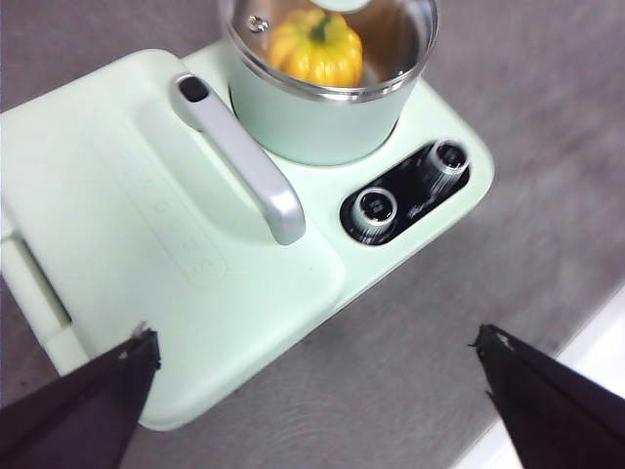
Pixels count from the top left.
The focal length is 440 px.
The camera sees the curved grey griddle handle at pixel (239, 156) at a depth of 0.290 meters.
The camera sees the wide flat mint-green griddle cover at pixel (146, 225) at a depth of 0.305 meters.
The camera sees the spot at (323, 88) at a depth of 0.286 meters.
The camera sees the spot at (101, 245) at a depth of 0.296 meters.
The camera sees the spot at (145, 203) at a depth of 0.311 meters.
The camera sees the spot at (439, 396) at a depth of 0.368 meters.
